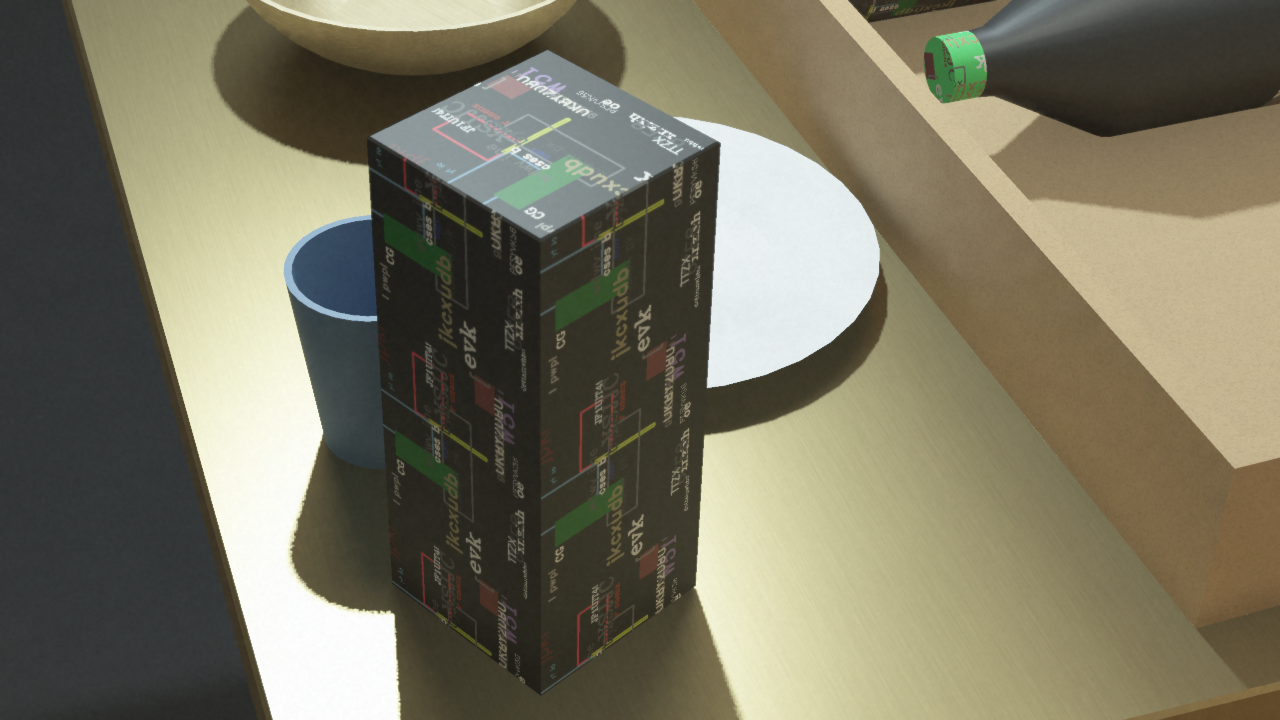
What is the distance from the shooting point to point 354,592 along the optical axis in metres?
0.811

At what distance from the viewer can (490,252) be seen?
2.222 ft

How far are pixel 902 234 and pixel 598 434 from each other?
0.950 feet

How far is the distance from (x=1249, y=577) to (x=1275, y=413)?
0.119 metres

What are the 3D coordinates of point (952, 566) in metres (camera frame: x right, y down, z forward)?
(0.114, 0.075, 0.830)

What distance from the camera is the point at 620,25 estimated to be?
1134 mm

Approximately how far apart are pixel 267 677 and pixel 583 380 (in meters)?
0.167

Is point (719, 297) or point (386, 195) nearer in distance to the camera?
point (386, 195)

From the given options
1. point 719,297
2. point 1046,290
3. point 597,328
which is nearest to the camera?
point 597,328

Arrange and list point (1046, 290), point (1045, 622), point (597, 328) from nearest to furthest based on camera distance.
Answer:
1. point (597, 328)
2. point (1045, 622)
3. point (1046, 290)

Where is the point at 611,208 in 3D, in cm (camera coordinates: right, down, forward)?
(-0.8, -4.5, 67.5)

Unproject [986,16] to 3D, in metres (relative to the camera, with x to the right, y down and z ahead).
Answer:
(0.174, -0.173, 1.145)

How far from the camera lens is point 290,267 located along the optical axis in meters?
0.833

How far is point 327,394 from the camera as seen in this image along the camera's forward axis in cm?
84.4

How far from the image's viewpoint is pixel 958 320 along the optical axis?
0.939 meters

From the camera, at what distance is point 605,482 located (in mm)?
741

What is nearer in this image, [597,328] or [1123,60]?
[597,328]

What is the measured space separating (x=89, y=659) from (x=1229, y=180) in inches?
49.29

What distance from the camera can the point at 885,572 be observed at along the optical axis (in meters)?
0.827

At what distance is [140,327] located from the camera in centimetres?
235.0

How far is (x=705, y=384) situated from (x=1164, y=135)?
1.284 ft

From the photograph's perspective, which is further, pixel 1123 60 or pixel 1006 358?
pixel 1123 60

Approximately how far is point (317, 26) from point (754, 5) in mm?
207
